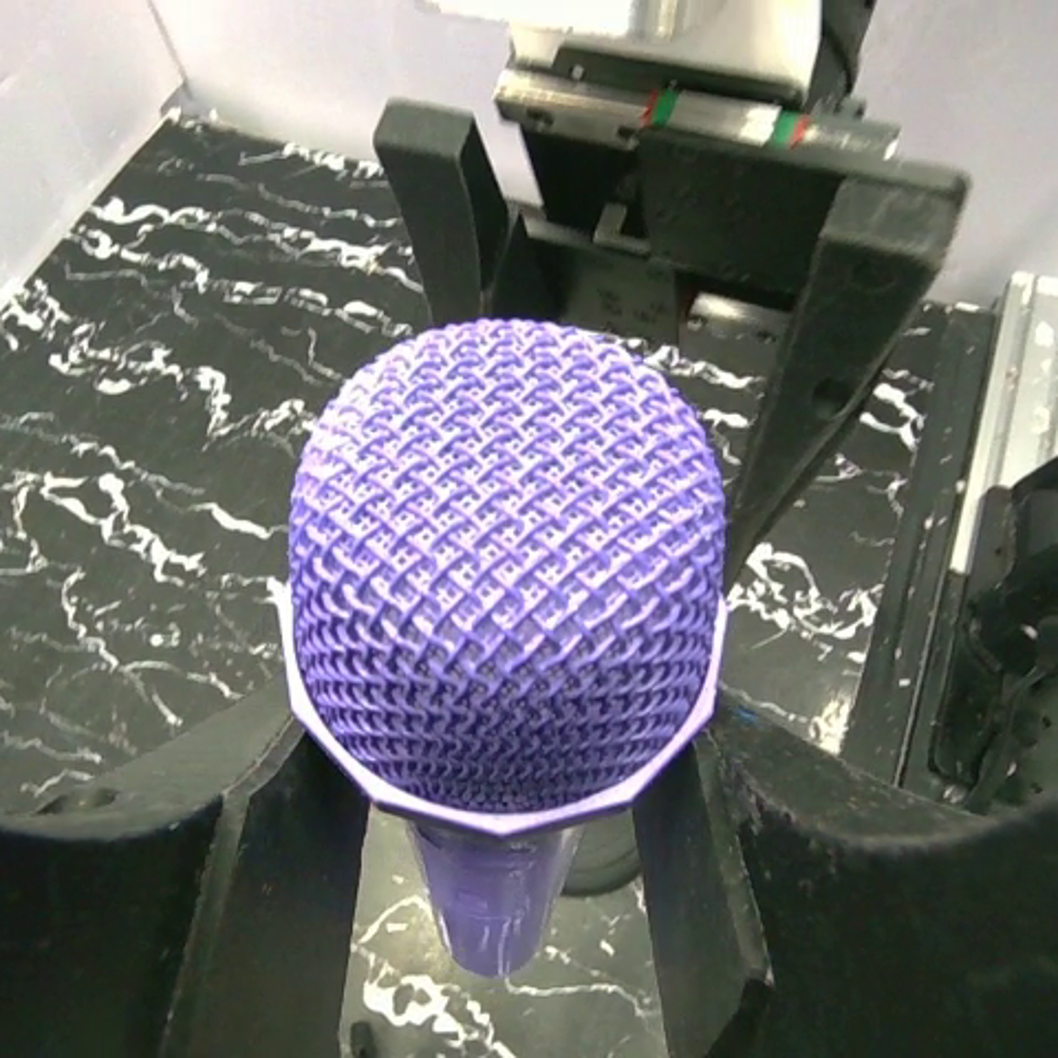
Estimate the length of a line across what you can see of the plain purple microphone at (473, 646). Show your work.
Physical span: about 4.5 cm
Edges: (285, 646), (721, 646)
Span in the image = 721 - 285 = 436 px
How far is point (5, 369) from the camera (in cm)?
66.9
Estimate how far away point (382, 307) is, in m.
0.67
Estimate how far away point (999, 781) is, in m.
0.47
